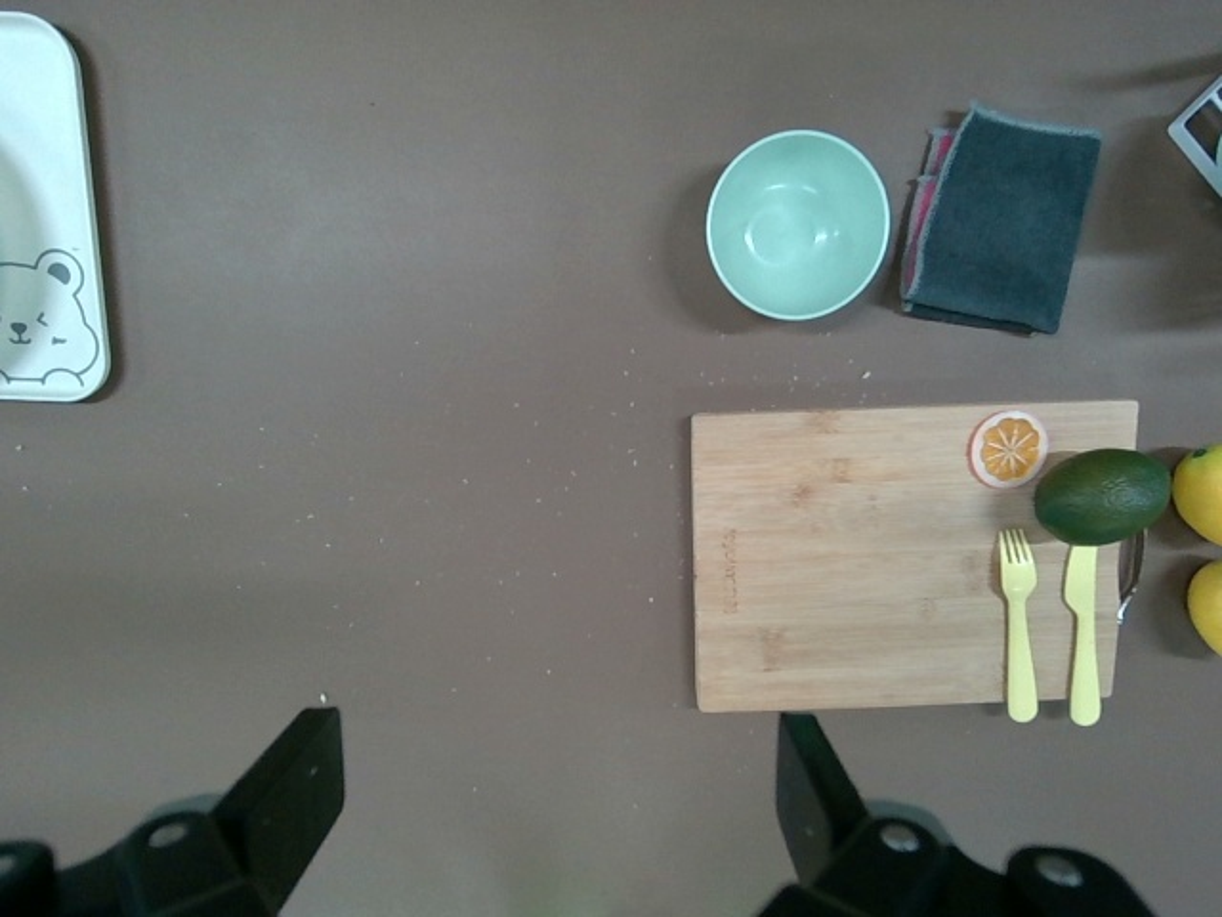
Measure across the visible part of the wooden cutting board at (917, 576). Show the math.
Physical size: about 23.6 cm
Endpoints: (912, 409), (921, 703)
Size in pixels = sqrt((921 - 912)^2 + (703 - 409)^2) = 294 px
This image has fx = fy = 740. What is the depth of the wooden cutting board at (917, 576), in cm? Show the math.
Distance = focal length * physical size / size in pixels = 740 * 23.6 / 294 = 59.4 cm
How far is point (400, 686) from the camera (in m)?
0.60
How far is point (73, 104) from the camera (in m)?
0.52
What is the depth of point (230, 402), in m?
0.56
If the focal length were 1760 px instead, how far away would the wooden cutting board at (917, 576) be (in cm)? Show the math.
Distance = focal length * physical size / size in pixels = 1760 * 23.6 / 294 = 141.3 cm
